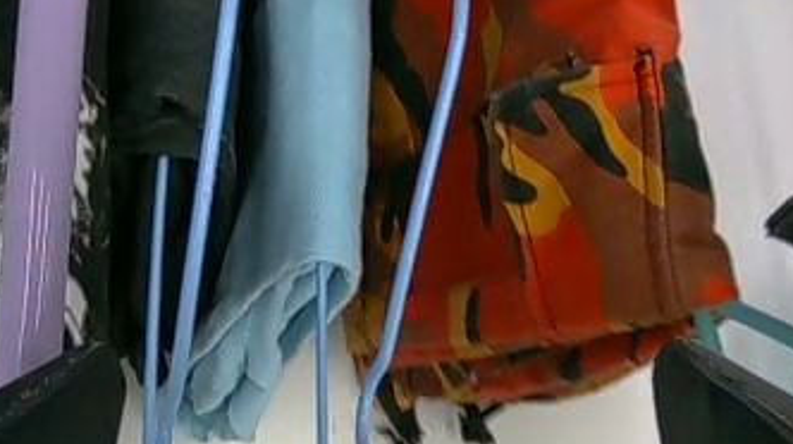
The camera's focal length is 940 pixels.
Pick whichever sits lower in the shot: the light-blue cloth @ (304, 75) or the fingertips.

the fingertips

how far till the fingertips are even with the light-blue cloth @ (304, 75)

0.191 meters

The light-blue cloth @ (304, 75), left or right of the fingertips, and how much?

left: 0.030 meters

